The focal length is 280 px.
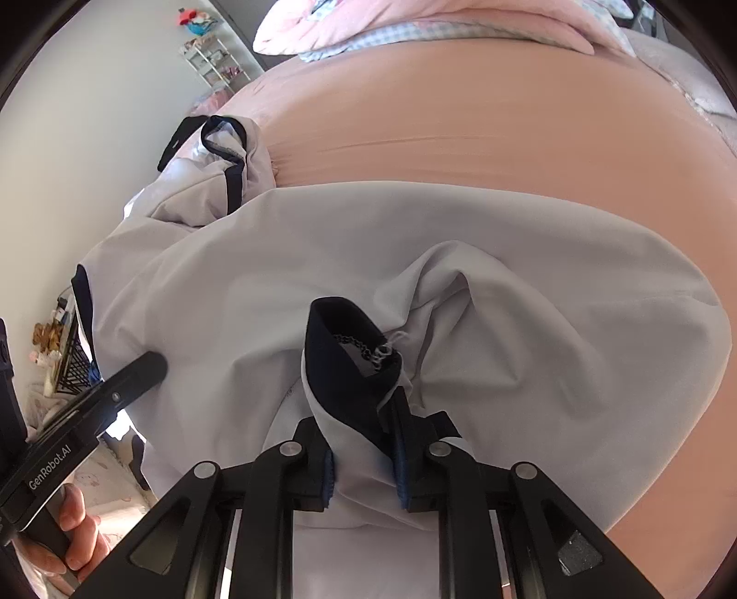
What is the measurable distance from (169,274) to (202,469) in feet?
0.40

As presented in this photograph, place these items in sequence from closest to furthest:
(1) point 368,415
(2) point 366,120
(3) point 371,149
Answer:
(1) point 368,415 → (3) point 371,149 → (2) point 366,120

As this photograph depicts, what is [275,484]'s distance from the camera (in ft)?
0.21

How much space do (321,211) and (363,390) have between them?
0.266 ft

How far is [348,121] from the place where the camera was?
302 mm

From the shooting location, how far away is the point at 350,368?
9.1cm

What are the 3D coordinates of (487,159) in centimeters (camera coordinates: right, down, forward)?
(9.9, -13.3, 19.3)

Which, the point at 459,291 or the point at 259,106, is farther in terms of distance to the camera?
the point at 259,106

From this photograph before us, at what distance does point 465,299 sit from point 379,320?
3.7cm

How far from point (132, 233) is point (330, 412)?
0.669ft

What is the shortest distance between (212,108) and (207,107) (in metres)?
0.04

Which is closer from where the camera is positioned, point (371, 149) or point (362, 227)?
point (362, 227)

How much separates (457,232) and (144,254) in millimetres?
201

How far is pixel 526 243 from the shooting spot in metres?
0.09

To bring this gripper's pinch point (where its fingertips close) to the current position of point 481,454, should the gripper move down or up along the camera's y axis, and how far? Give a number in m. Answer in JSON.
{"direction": "down", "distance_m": 0.026}

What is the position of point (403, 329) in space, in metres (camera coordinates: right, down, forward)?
(0.015, 0.004, 0.123)

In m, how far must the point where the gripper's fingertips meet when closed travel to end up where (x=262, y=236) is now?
0.10

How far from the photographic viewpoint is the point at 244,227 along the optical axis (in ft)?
0.43

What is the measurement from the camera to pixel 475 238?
10.2 cm

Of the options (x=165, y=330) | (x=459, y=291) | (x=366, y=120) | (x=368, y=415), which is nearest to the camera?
(x=368, y=415)

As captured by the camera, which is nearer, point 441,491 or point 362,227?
point 441,491

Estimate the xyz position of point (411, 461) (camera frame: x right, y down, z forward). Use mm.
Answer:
(13, 41, 75)

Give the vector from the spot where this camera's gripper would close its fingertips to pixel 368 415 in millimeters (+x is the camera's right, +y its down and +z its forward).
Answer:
(-1, -5, -39)

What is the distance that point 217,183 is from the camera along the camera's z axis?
7.55 inches

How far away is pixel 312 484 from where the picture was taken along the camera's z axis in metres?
0.07

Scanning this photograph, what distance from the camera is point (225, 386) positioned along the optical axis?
0.12m

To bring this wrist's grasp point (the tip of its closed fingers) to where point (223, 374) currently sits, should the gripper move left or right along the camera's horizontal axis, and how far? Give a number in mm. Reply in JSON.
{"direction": "left", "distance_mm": 74}
